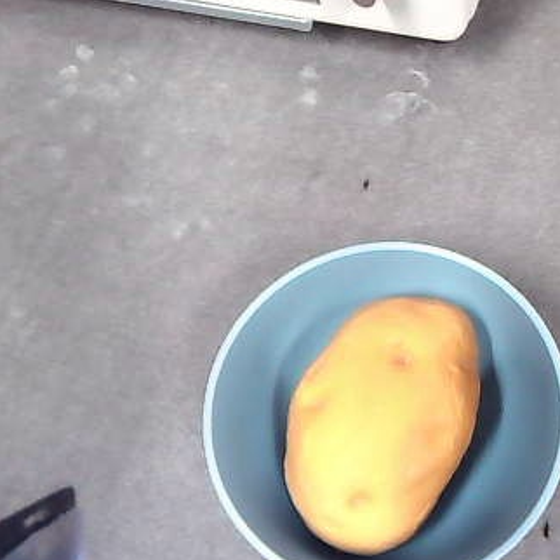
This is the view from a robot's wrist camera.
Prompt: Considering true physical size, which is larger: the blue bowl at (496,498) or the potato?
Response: The blue bowl

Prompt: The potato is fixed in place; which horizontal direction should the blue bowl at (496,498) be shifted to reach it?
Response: Left

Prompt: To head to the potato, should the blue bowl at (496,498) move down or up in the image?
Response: Up

